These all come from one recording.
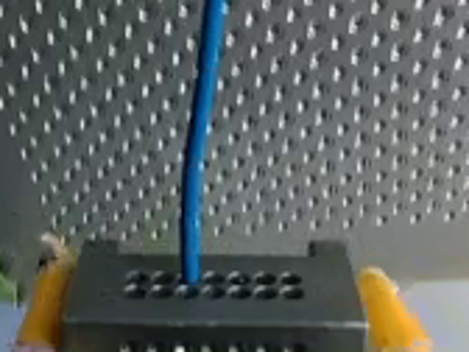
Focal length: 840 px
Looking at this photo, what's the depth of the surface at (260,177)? 49.0 centimeters
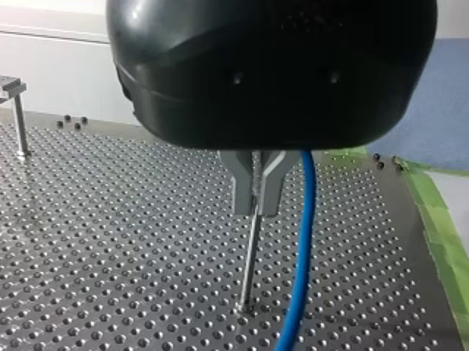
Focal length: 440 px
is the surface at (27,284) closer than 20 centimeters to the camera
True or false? false
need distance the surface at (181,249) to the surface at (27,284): 15.5 centimeters
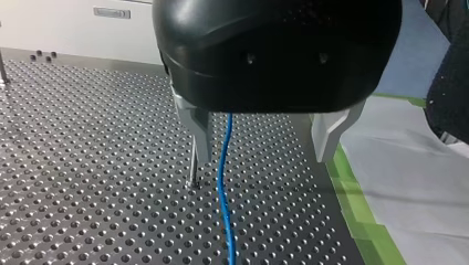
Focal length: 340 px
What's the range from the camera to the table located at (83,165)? 44.2 centimeters
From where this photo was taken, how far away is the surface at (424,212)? 47.0 centimeters
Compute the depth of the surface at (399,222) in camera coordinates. 44.1 centimeters
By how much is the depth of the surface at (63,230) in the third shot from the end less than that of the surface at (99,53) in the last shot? 63.8 centimeters
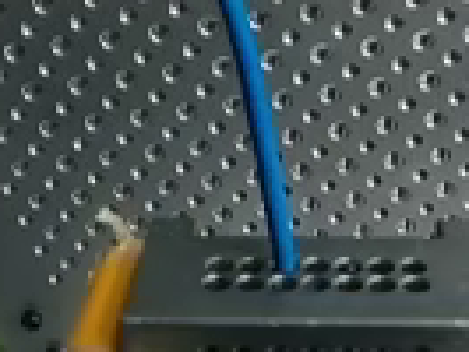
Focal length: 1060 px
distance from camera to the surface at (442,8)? 39.3 centimeters
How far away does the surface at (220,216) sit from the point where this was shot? 48.1 centimeters
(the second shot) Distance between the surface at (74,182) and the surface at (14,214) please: 9.6 centimeters
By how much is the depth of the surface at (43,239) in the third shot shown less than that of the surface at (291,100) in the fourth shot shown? 9.0 centimeters
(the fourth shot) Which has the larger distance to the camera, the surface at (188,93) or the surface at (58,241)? the surface at (58,241)
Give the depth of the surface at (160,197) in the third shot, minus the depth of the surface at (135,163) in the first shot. -7.1 centimeters
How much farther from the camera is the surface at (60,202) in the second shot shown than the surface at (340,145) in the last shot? 9.6 centimeters
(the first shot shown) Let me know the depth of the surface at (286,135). 46.4 centimeters
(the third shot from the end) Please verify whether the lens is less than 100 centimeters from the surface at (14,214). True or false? true
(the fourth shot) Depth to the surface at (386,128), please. 43.8 centimeters
